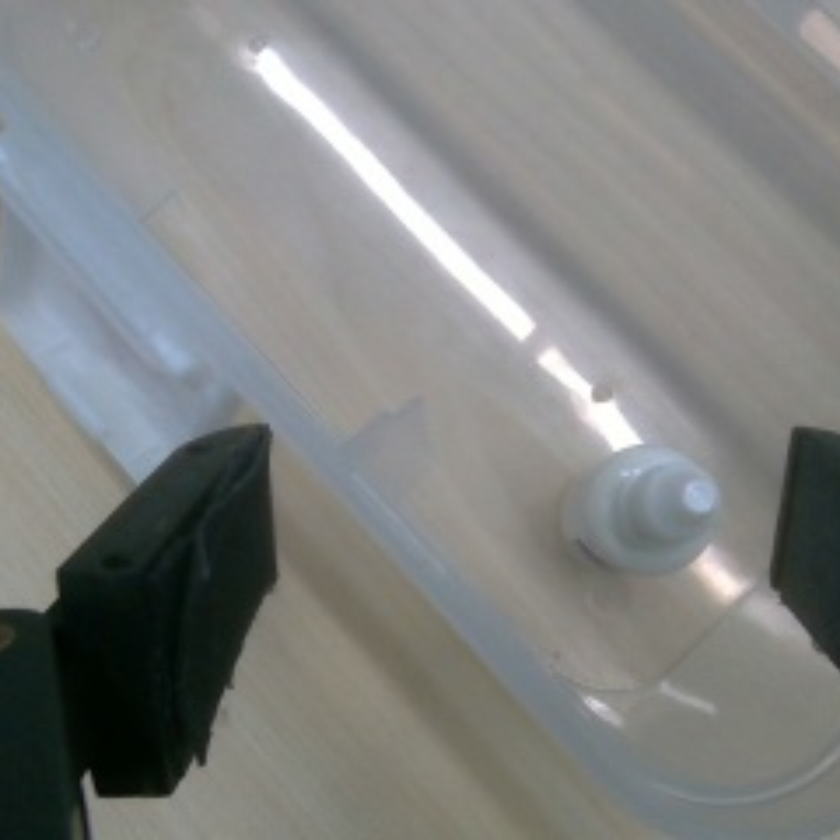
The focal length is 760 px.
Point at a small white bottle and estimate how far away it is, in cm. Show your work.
Position in the image: (638, 516)
Edges: (624, 567), (655, 445)
Size in the image = √((655 - 624)² + (567 - 445)²) = 126 px
Actual size ≈ 2.9 cm
Depth = focal length × actual size / size in the image = 760 × 2.9 / 126 = 17.5 cm
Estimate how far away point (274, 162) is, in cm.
25.1
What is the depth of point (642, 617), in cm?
22.7
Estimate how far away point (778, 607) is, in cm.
22.9
